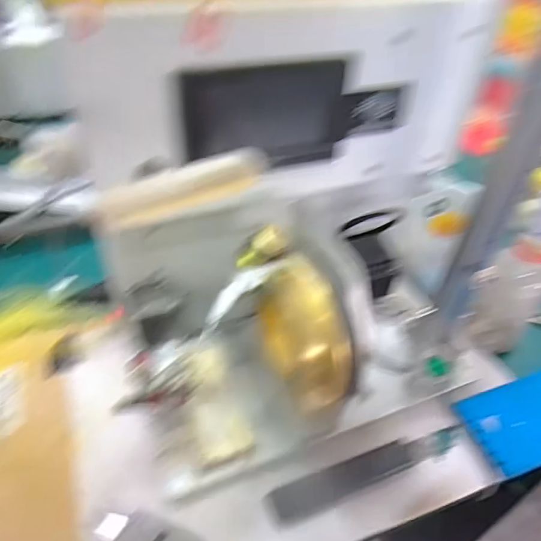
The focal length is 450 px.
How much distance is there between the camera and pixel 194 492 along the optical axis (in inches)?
15.17

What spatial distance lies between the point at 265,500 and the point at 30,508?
0.666ft

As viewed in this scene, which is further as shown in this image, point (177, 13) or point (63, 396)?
point (63, 396)

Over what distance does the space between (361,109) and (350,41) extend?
0.189ft

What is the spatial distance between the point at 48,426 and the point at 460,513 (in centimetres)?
71.2

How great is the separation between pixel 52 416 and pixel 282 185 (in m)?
0.323

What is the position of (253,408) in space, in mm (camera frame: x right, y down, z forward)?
(-17, 133, 438)

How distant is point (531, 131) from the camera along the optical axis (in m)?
0.340

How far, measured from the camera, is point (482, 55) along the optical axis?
0.384 metres

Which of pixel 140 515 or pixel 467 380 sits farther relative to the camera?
pixel 467 380

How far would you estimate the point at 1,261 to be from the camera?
1.859ft

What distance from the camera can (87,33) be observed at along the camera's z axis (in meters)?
0.260

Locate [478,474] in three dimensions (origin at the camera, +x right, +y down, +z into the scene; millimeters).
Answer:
(199, 194, 432)

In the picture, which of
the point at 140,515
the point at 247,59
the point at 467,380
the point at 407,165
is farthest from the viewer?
the point at 467,380

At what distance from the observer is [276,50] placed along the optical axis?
0.311m

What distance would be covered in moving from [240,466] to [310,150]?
0.281 m

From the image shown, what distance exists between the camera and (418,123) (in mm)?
407

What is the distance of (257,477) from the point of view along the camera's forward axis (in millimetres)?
401

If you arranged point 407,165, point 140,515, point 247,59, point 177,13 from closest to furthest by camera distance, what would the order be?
1. point 177,13
2. point 247,59
3. point 140,515
4. point 407,165

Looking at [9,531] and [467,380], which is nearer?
[9,531]

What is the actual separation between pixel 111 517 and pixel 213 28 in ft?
1.254

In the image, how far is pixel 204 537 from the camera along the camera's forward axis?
1.221ft

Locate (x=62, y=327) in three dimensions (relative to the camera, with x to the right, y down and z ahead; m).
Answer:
(-0.241, 0.066, 0.524)
